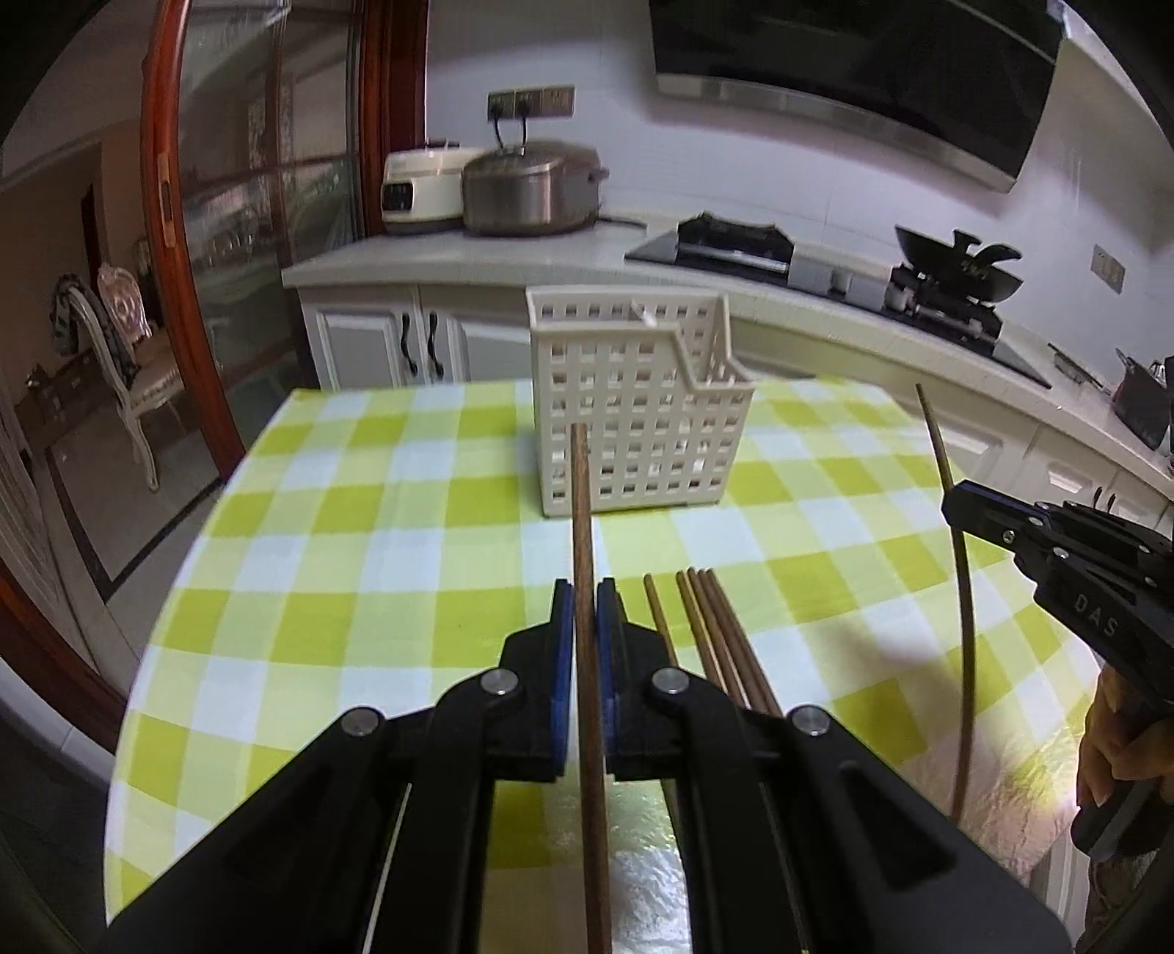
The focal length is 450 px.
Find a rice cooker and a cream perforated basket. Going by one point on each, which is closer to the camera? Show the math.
Rice cooker: pixel (422, 180), depth ≈ 82.2 cm
Cream perforated basket: pixel (642, 365), depth ≈ 25.9 cm
Depths: 25.9 < 82.2
Closer: cream perforated basket
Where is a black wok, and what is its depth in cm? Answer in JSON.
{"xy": [923, 249], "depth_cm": 57.7}
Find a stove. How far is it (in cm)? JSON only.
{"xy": [706, 243], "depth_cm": 71.3}
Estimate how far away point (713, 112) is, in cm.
79.1
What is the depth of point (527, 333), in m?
0.726
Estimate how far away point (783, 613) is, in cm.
26.7
